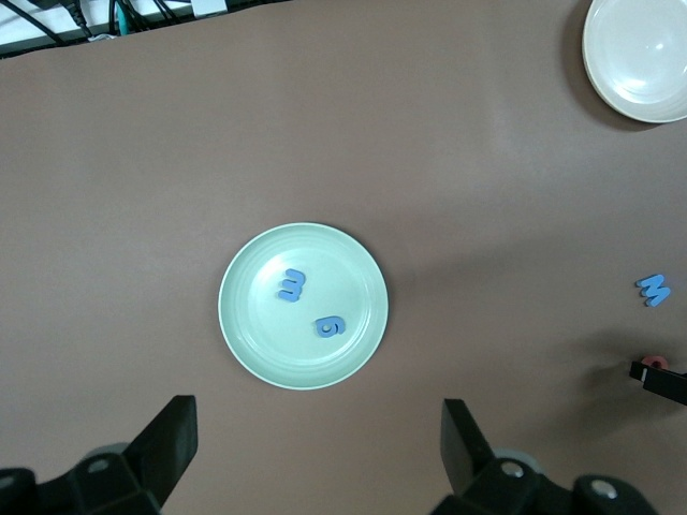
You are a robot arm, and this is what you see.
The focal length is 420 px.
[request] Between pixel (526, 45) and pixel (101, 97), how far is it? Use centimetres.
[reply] Roughly 51.9 cm in a straight line.
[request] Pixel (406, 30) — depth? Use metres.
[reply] Its depth is about 0.503 m.
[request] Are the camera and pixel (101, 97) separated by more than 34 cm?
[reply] Yes.
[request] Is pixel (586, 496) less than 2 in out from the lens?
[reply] No.
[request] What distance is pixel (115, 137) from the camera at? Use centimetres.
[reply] I'd estimate 48.8 cm.
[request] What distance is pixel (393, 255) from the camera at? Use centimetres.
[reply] It's roughly 52.0 cm from the lens.
